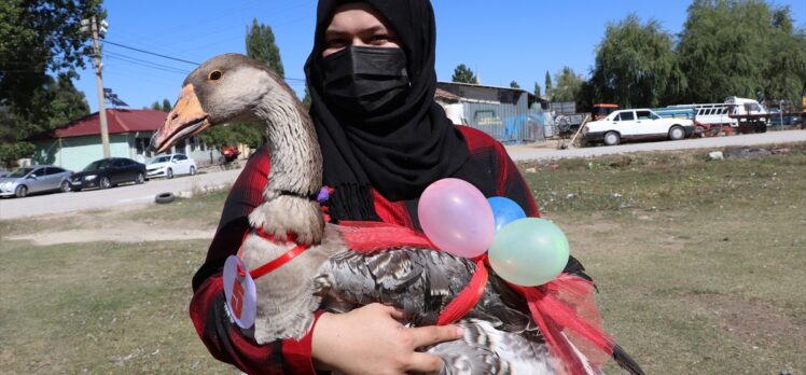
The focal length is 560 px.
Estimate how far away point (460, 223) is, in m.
1.806
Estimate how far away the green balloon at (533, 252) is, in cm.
178.1
